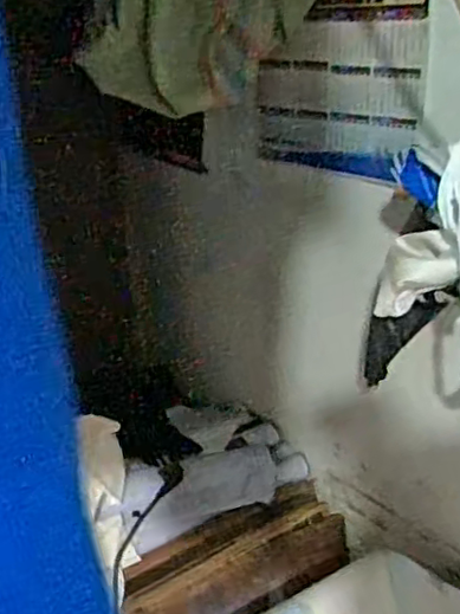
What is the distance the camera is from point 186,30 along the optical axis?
1.061 m

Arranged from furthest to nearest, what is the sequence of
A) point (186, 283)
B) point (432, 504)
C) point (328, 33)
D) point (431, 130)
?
1. point (186, 283)
2. point (432, 504)
3. point (328, 33)
4. point (431, 130)

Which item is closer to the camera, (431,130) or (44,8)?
(431,130)

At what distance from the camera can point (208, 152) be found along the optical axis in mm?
1247

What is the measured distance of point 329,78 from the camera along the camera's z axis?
1058mm

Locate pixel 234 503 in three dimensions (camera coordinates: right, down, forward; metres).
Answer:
(0.008, 0.337, 1.271)

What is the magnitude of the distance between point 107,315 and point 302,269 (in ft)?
1.122

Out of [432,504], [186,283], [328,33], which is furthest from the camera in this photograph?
[186,283]

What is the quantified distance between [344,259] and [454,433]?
30.1 cm

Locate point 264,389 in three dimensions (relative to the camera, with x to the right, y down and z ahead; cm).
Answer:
(6.0, 14.6, 132.0)

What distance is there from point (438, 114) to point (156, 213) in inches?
21.79

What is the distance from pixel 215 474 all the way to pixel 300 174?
1.721 feet

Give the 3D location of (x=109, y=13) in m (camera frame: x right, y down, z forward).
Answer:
(-0.161, -0.390, 1.054)

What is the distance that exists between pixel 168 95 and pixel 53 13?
0.615 feet

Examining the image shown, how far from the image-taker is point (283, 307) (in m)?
1.254

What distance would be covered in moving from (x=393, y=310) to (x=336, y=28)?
16.44 inches

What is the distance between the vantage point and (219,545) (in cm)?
113.9

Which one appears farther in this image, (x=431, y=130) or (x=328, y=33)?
(x=328, y=33)

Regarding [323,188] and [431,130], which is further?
[323,188]

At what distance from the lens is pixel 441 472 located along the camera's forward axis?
110.6cm

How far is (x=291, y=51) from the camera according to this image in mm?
1089

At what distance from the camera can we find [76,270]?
132.9 cm

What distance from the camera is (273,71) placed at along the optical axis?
1.127m
